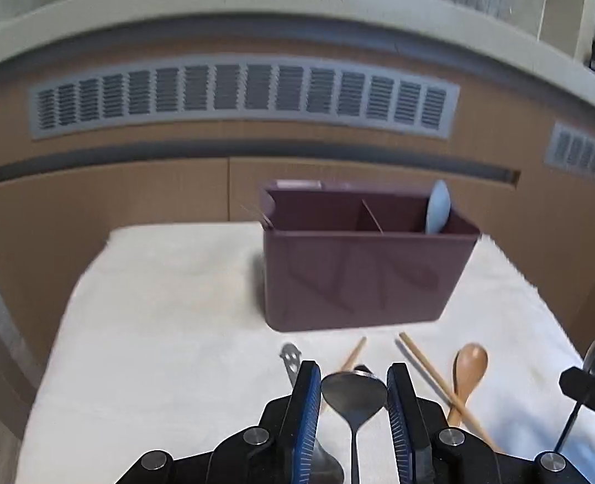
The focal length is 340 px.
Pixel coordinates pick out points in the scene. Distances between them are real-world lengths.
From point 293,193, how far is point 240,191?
6.36 inches

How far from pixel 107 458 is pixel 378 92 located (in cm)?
45.8

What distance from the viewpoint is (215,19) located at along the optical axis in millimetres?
325

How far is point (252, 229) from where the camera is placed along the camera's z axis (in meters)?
0.441

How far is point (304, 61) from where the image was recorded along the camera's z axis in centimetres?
36.3

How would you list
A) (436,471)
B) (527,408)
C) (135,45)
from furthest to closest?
(135,45) → (527,408) → (436,471)

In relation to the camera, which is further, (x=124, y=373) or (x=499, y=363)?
(x=499, y=363)

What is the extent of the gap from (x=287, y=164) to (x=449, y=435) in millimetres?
398

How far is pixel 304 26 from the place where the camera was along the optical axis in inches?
13.39

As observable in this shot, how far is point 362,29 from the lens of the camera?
34.4 centimetres

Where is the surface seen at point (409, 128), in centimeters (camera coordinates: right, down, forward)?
(14.1, -15.2, 41.2)

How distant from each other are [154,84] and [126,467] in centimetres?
38.9

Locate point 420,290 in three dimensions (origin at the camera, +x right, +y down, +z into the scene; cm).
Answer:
(10.9, 4.2, 28.6)

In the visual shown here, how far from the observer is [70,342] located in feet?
0.858

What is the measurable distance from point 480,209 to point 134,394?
52.0 cm

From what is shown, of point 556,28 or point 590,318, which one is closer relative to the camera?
point 590,318

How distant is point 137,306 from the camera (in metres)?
0.308

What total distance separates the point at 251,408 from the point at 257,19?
1.285 feet

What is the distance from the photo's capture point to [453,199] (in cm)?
47.1

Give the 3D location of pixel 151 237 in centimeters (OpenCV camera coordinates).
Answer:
(-19.1, -1.0, 41.5)

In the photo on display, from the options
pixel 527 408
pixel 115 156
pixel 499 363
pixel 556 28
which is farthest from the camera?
pixel 556 28

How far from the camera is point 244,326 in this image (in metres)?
0.297
